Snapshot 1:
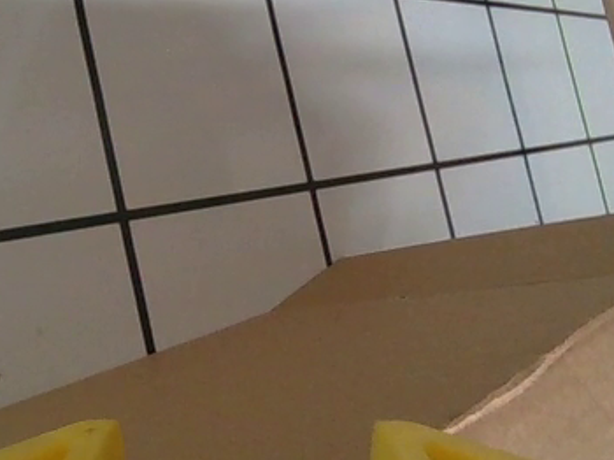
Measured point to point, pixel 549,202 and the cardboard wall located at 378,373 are thirty-five centimetres apart.
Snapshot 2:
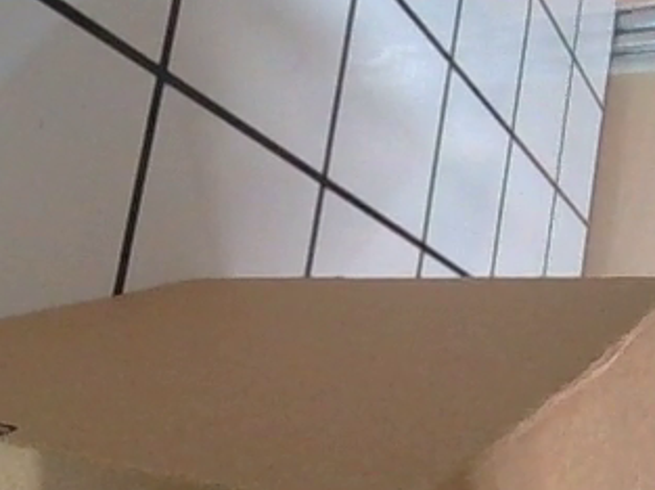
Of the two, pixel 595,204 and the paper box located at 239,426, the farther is pixel 595,204.
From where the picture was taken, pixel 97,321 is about twenty centimetres away.
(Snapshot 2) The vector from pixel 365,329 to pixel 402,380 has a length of four centimetres.
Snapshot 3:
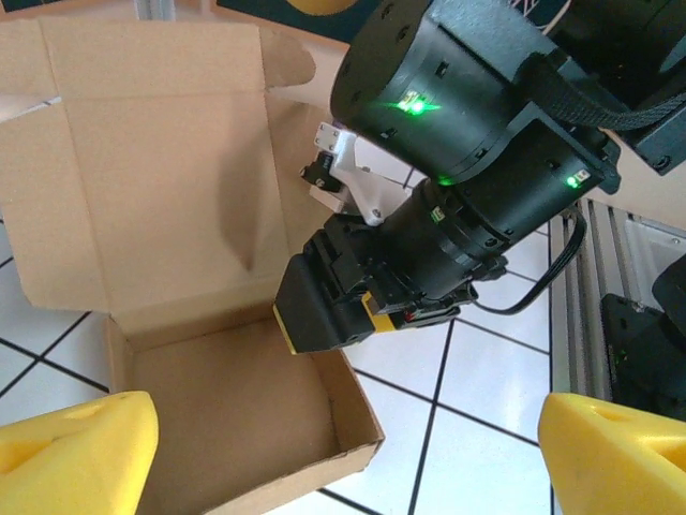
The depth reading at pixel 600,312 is forty-six centimetres.
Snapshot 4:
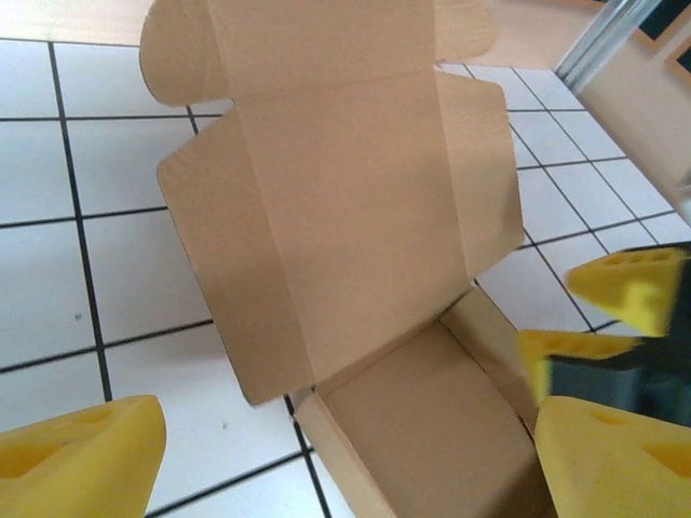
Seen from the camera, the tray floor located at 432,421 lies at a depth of thirty centimetres.
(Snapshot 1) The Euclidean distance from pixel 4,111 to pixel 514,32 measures thirty-seven centimetres.
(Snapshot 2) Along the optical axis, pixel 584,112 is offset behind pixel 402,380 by fifty-four centimetres.
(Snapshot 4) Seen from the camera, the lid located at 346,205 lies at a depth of twenty-three centimetres.
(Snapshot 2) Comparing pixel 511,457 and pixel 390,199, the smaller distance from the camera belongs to pixel 511,457.
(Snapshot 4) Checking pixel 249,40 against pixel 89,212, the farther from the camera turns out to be pixel 89,212.
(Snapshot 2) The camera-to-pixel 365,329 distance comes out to seventeen centimetres.
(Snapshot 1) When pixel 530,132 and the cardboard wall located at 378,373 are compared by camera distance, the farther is pixel 530,132.
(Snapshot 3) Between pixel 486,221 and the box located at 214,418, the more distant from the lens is the box located at 214,418.
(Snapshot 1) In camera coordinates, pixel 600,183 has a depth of fifty-three centimetres.
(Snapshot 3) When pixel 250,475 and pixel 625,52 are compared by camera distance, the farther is pixel 250,475.
